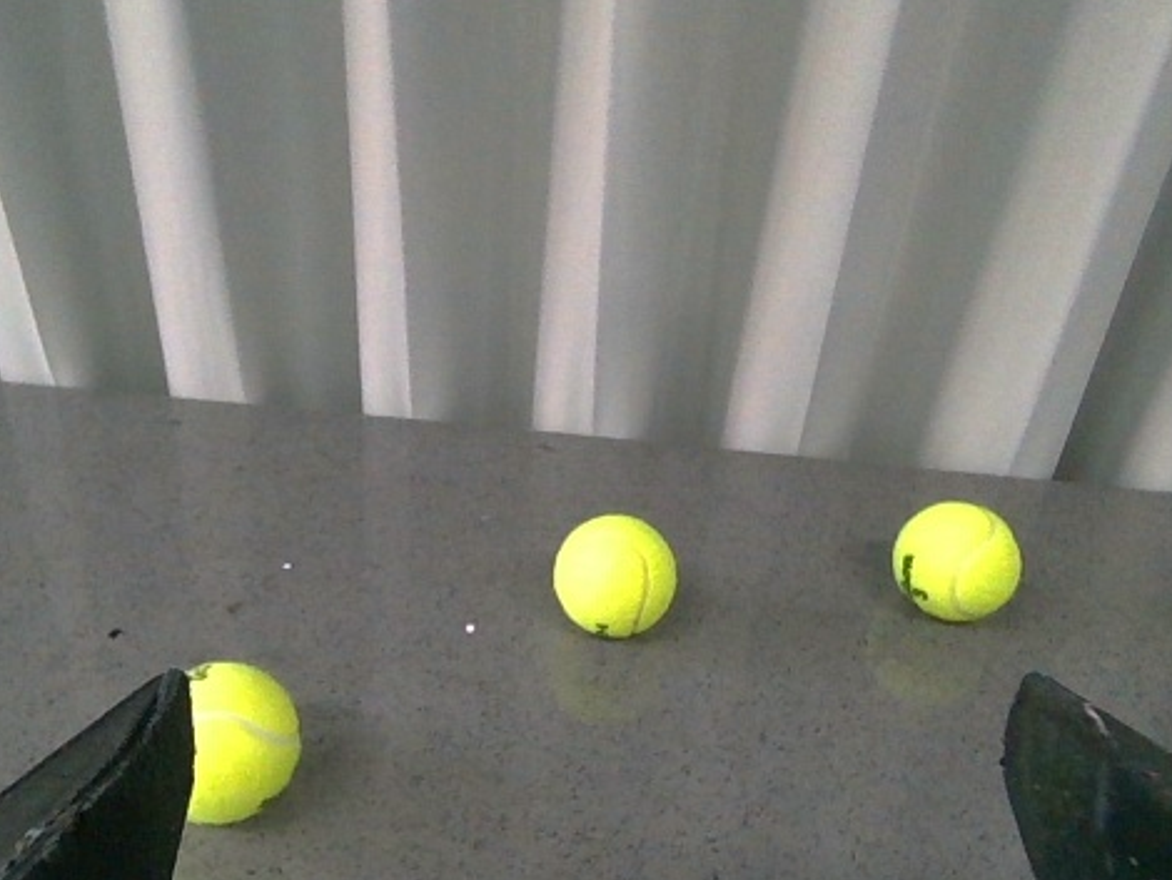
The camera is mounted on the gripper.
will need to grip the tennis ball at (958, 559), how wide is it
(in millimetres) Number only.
68
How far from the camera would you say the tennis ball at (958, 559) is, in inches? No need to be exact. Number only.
22
